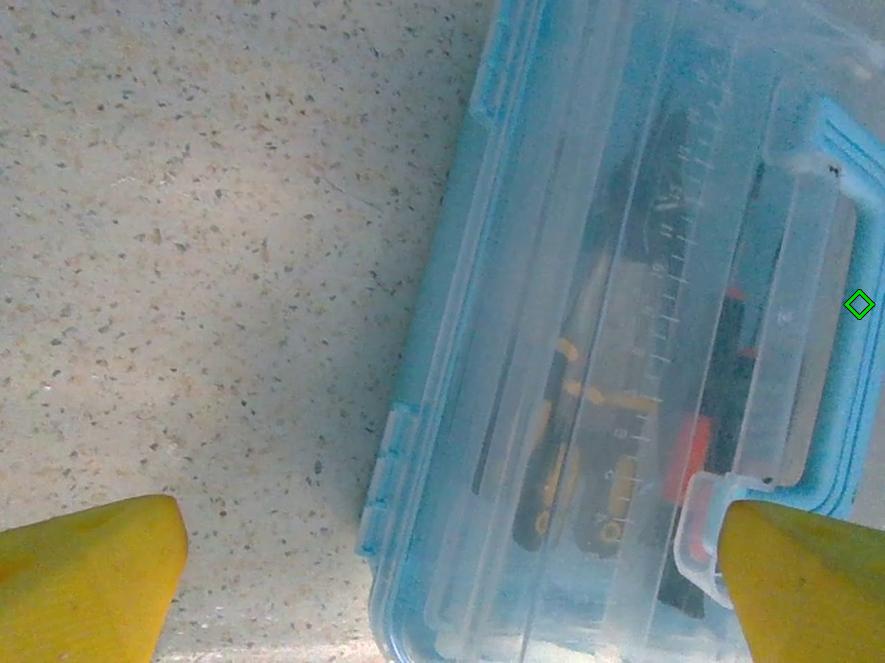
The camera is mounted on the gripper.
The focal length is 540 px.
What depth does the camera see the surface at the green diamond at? ~0.160 metres
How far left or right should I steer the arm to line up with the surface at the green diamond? right: 0.122 metres
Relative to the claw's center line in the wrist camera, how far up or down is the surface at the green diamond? up: 0.007 metres
